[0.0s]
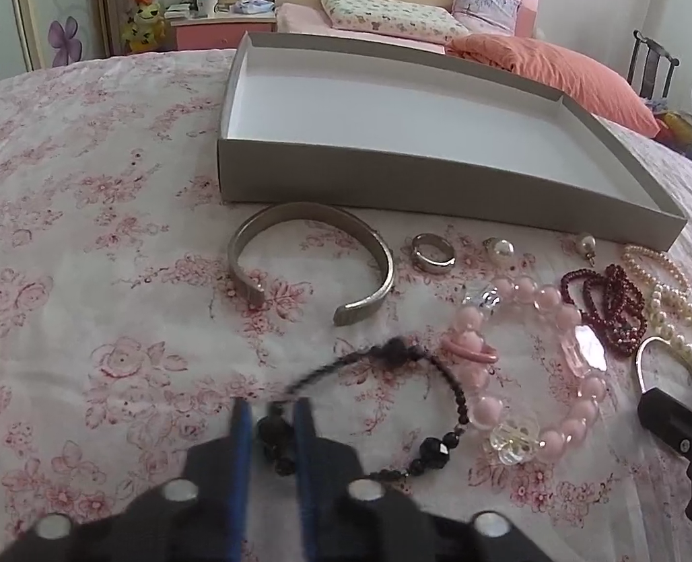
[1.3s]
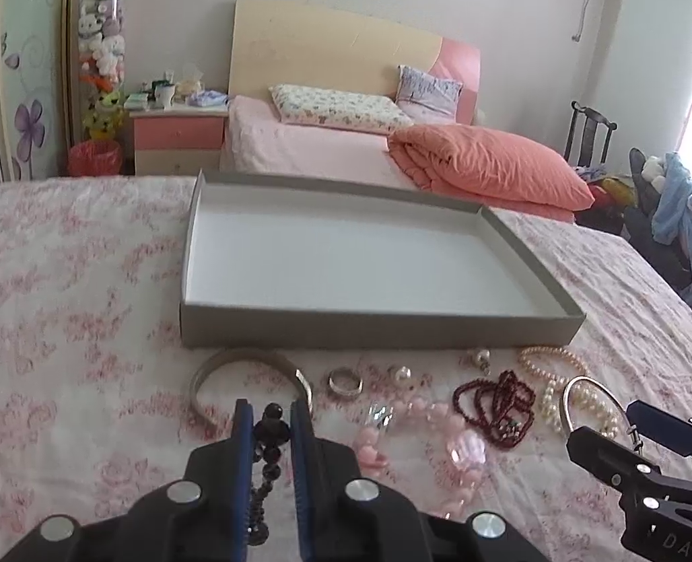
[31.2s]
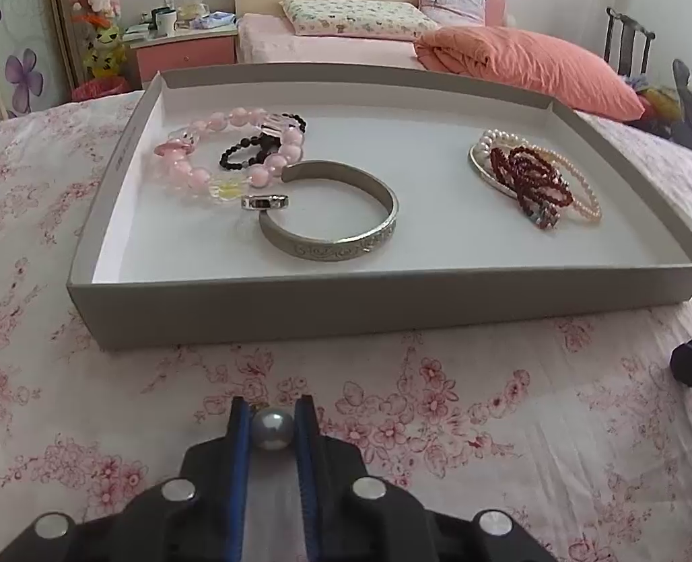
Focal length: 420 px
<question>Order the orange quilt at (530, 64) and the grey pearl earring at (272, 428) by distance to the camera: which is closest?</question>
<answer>The grey pearl earring.</answer>
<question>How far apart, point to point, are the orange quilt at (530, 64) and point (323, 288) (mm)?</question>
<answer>About 1231 mm.</answer>
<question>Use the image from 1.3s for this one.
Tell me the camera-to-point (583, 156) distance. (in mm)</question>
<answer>About 2414 mm.</answer>
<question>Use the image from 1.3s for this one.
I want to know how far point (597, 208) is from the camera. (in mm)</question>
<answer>About 2138 mm.</answer>
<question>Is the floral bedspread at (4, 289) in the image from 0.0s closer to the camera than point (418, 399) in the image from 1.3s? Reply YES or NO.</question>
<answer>YES.</answer>
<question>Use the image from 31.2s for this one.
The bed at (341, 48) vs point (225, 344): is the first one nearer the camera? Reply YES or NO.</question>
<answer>NO.</answer>
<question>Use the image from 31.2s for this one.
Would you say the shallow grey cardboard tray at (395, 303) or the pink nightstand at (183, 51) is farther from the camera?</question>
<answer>The pink nightstand.</answer>
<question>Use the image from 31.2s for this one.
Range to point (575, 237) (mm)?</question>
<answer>About 218 mm.</answer>
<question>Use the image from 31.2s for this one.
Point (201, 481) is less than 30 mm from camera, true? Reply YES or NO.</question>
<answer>NO.</answer>
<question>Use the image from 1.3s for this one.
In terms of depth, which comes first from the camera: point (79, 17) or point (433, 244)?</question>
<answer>Point (433, 244).</answer>
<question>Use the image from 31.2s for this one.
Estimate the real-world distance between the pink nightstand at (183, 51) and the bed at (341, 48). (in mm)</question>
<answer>About 700 mm.</answer>
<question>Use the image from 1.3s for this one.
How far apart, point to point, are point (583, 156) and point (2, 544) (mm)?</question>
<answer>About 3090 mm.</answer>
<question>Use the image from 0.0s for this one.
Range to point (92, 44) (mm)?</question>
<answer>About 1478 mm.</answer>
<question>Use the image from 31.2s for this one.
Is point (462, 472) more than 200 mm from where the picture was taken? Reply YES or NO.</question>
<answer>NO.</answer>
